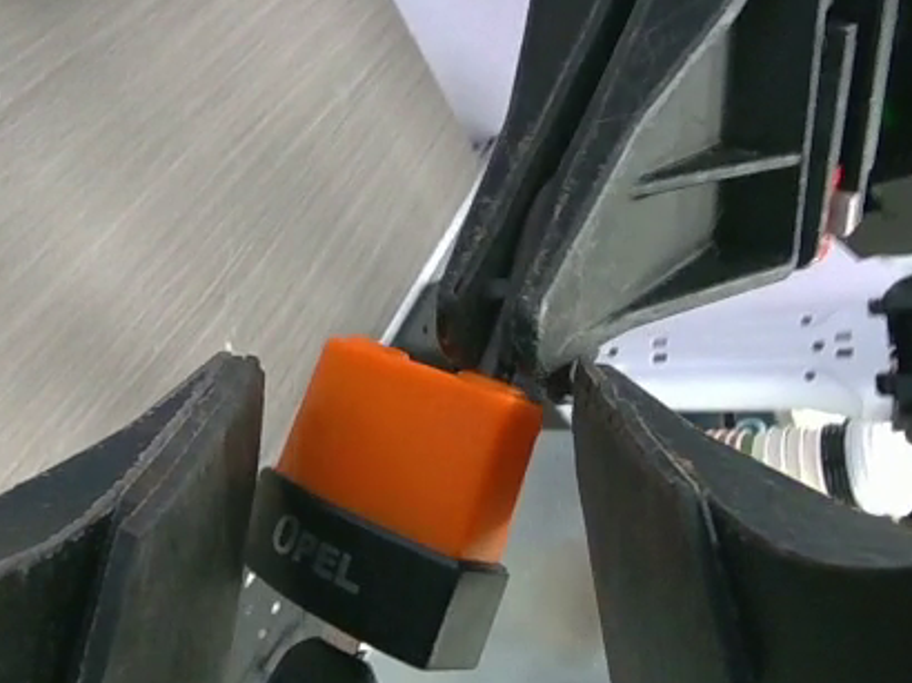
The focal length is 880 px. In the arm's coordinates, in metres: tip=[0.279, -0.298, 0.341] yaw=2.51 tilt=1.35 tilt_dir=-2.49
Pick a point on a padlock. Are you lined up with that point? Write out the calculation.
Padlock: at (383, 512)
Going straight down, the gripper lands at: (418, 369)
Gap right in the image ≈ -0.015 m
Gap up in the image ≈ -0.025 m
Image right, in the arm's axes = (cos(yaw), sin(yaw)) = (cos(2.51), sin(2.51)) = (-0.807, 0.590)
Image up, in the arm's axes = (-sin(yaw), cos(yaw)) = (-0.590, -0.807)
Move = gap right × image right + gap up × image up = -0.015 × (-0.807, 0.590) + (-0.025) × (-0.590, -0.807) = (0.027, 0.011) m
Target = tip + move = (0.279, -0.298) + (0.027, 0.011) = (0.306, -0.287) m
Distance to move = √(0.027² + 0.011²) = 0.029 m
Lined up (within 0.02 m)? 0.029 ≥ 0.02, so no
